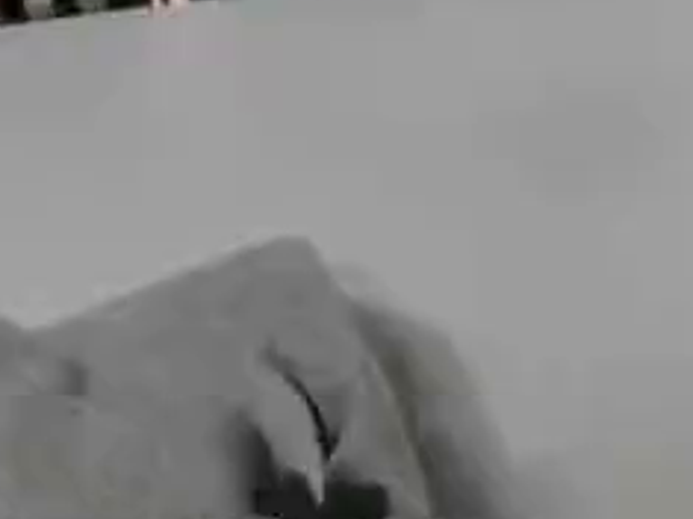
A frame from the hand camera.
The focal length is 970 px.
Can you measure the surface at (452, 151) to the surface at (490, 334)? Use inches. About 4.8 in.
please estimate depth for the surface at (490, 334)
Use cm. 30.6 cm or so.
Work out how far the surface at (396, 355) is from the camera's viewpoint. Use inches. It's 11.7 in away.
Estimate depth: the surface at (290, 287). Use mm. Close to 282 mm.
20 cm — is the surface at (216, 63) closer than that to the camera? no
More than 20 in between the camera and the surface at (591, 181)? no
